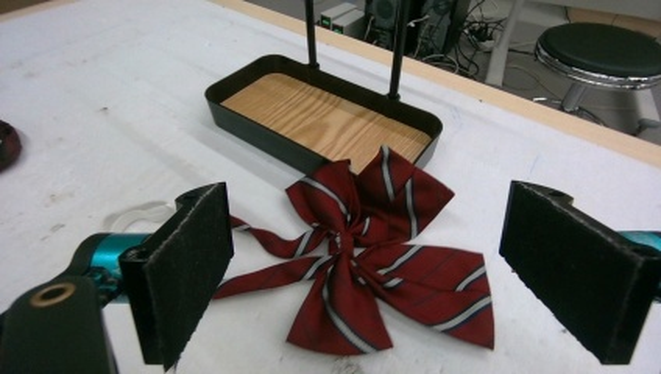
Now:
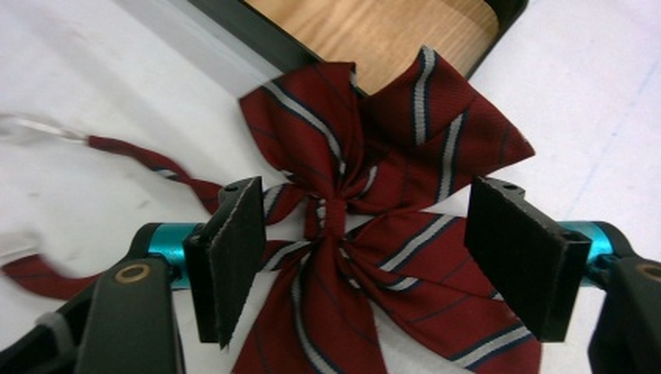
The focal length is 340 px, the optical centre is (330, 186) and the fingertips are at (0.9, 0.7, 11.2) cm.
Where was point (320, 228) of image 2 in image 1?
[337, 249]
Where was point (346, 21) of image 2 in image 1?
[345, 147]
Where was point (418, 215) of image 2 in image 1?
[400, 246]
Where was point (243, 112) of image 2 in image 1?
[288, 196]
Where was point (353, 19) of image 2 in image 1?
[348, 146]
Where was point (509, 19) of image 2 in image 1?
[435, 135]
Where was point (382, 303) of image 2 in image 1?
[381, 293]
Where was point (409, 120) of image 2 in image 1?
[382, 185]
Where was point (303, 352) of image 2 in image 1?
[333, 325]
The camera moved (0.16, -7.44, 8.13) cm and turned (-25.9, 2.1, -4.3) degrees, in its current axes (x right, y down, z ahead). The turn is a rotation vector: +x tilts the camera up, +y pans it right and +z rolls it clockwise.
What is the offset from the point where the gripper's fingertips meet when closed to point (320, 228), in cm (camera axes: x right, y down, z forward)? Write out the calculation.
Same point in image 1: (337, 249)
Lens distortion: small
Without the rotation = (337, 249) rotated by (25.9, -2.1, 4.3) degrees = (325, 92)
Parallax in y = 92 − 228 = -136 px
Pixels from centre = 92 − 186 = -94 px
Depth = (focal length × move down − pixels from centre × move ahead) / parallax = (340 × (-7.44) − (-94) × 8.13) / (-136) = (-2529.6 − (-764.22)) / (-136) = -1765.38 / (-136) = 13.0 cm
Right of the camera = (x − centre x) × depth / focal length = (320 − 330) × 13.0 / 340 = -0.4 cm
Down from the camera = (y − centre y) × depth / focal length = (228 − 186) × 13.0 / 340 = 1.6 cm
Offset = (right, down, depth) − fingertips = (-0.4, 1.6, 13.0) − (0.9, 0.7, 11.2) = (-1.3, 0.9, 1.8) cm
Between the fingers? maybe
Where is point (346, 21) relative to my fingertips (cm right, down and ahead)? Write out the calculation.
Same point in image 1: (345, 147)
Lens distortion: small
Without the rotation = (345, 147) rotated by (25.9, -2.1, 4.3) degrees = (344, -29)
Parallax in y = -29 − 21 = -50 px
Pixels from centre = -29 − 186 = -215 px
Depth = (focal length × move down − pixels from centre × move ahead) / parallax = (340 × (-7.44) − (-215) × 8.13) / (-50) = (-2529.6 − (-1747.95)) / (-50) = -781.65 / (-50) = 15.6 cm
Right of the camera = (x − centre x) × depth / focal length = (346 − 330) × 15.6 / 340 = 0.7 cm
Down from the camera = (y − centre y) × depth / focal length = (21 − 186) × 15.6 / 340 = -7.6 cm
Offset = (right, down, depth) − fingertips = (0.7, -7.6, 15.6) − (0.9, 0.7, 11.2) = (-0.2, -8.3, 4.4) cm
Between the fingers? no
